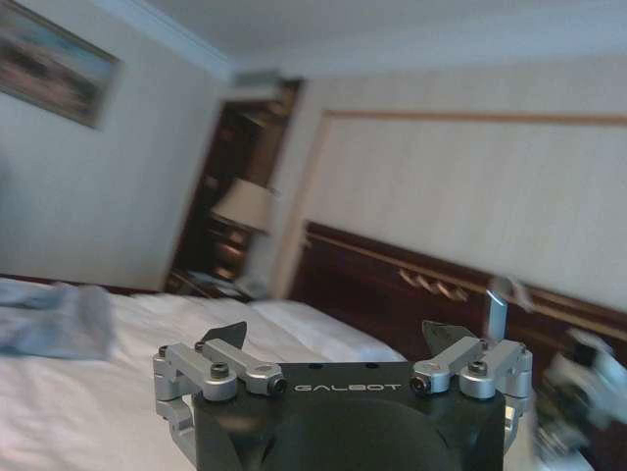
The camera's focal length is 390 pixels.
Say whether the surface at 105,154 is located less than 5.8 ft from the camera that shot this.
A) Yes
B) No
B
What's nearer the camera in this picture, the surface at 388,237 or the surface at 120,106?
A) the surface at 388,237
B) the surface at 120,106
A
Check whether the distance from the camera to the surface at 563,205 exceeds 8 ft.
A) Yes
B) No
B
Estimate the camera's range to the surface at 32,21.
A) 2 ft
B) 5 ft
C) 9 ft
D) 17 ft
C
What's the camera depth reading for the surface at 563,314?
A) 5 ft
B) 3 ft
A
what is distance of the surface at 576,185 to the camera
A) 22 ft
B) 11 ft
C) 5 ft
C
